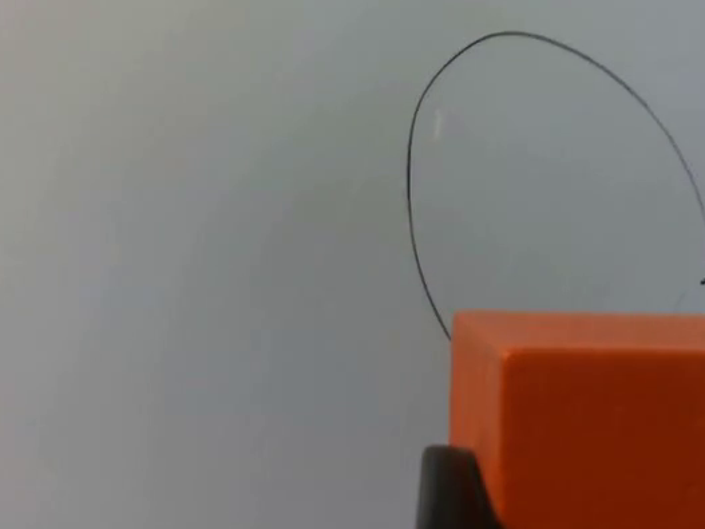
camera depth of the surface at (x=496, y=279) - 11 inches
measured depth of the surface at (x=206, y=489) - 11 inches
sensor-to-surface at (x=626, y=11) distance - 12 inches
